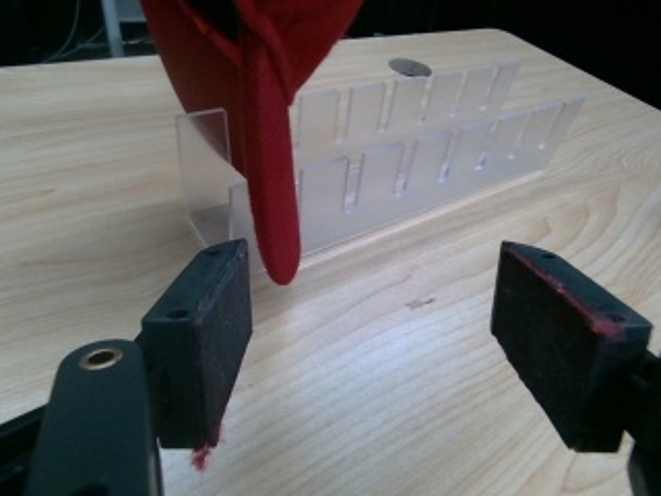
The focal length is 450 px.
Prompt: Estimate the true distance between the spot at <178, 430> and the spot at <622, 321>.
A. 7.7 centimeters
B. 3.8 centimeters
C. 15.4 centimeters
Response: A.

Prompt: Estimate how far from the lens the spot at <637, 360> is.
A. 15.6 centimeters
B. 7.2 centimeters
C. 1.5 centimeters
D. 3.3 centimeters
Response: B.

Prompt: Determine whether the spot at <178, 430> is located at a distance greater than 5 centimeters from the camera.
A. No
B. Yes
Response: B.

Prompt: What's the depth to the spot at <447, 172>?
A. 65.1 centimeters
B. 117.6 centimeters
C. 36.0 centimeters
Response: C.

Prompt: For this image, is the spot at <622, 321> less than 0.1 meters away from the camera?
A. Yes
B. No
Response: A.

